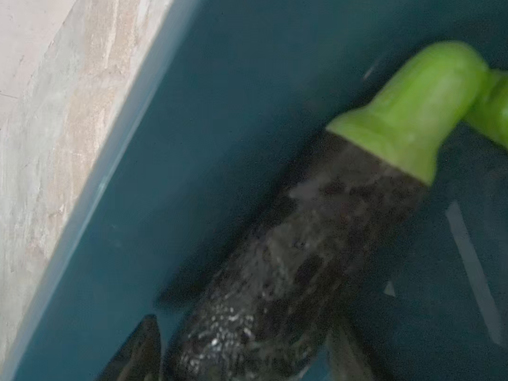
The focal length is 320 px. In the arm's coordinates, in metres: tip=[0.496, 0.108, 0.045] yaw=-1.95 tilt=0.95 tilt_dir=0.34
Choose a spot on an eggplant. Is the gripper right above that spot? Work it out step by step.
Eggplant: pixel (250, 337)
Where the gripper would land: (296, 309)
Gap right in the image: about 0.020 m (as if seen from straight overhead; perspective puts the point's pixel left of the landing spot)
Gap up in the image: about 0.007 m (as if seen from straight overhead; perspective puts the point's pixel below the landing spot)
Image right, in the arm's axes = (cos(yaw), sin(yaw)) = (cos(-1.95), sin(-1.95)) = (-0.370, -0.929)
Image up, in the arm's axes = (-sin(yaw), cos(yaw)) = (0.929, -0.370)
Move = gap right * image right + gap up * image up = 0.020 * (-0.370, -0.929) + 0.007 * (0.929, -0.370) = (-0.001, -0.021) m
Goal = tip + move = (0.496, 0.108) + (-0.001, -0.021) = (0.495, 0.087) m
Distance to move = sqrt((-0.001)^2 + (-0.021)^2) = 0.021 m
Lined up (within 0.02 m)? 0.021 >= 0.02, so no
